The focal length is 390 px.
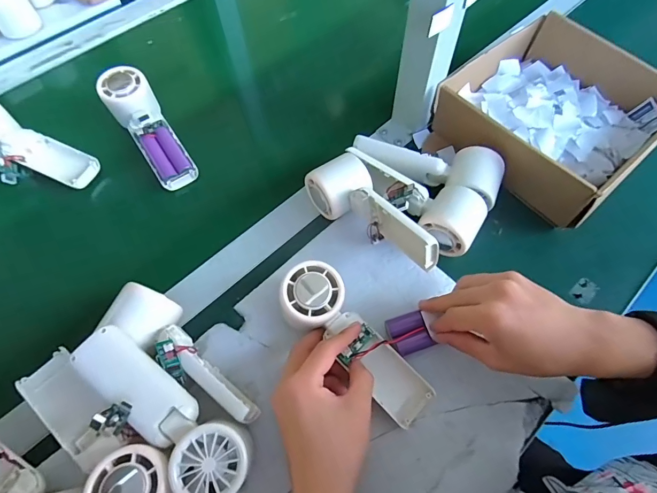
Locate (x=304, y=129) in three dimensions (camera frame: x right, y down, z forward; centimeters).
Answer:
(-6.1, -30.2, 101.5)

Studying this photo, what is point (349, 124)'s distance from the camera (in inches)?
39.48

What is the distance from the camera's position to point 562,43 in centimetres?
49.1

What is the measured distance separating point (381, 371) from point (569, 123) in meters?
0.36

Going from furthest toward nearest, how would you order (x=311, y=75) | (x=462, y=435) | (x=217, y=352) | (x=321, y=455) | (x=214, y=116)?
(x=311, y=75) → (x=214, y=116) → (x=217, y=352) → (x=462, y=435) → (x=321, y=455)

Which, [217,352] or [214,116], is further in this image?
[214,116]

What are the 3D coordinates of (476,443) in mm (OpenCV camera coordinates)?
(127, 169, 331)

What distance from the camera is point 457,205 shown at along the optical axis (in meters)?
0.39

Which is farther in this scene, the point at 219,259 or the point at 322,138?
the point at 322,138

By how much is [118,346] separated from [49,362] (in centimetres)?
7.1

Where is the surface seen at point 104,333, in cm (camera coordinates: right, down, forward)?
(-18.2, 7.1, 32.7)

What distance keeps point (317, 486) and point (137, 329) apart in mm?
197

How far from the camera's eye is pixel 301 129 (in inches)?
39.96

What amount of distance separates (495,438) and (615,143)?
1.204ft

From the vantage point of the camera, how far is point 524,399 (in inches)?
13.73

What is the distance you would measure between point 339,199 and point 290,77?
2.129 ft

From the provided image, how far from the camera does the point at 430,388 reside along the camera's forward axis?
0.34 metres

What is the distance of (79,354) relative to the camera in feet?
1.04

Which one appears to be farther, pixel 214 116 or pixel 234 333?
pixel 214 116

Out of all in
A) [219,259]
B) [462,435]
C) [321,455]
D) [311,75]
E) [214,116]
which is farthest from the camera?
[311,75]

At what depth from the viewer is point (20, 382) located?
1.094ft

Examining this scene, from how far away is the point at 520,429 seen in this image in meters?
0.33

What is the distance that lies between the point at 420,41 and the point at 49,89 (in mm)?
594
